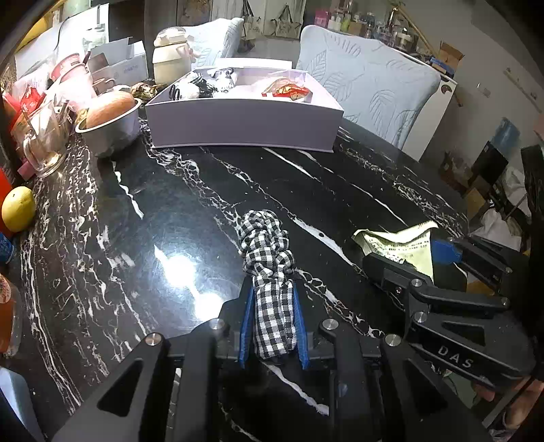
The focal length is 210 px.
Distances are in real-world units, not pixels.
[INFO] distance from the spot at pixel (x=296, y=256) to the spot at pixel (x=262, y=365): 78 millimeters
[INFO] distance from the spot at pixel (x=319, y=129) to the spot at pixel (x=284, y=107): 47 millimeters
[INFO] distance from the spot at pixel (x=248, y=170) to the spot at pixel (x=318, y=149): 94 millimeters
[INFO] the spot at pixel (x=319, y=129)/the spot at pixel (x=296, y=256) farther from lens: the spot at pixel (x=319, y=129)
[INFO] the spot at pixel (x=262, y=365) z-depth: 101 millimeters
[INFO] depth at the spot at pixel (x=248, y=170): 196 millimeters
[INFO] the spot at pixel (x=442, y=191) range from camera: 234 millimeters
[INFO] farther from lens, the spot at pixel (x=284, y=107) or the spot at pixel (x=318, y=149): the spot at pixel (x=318, y=149)
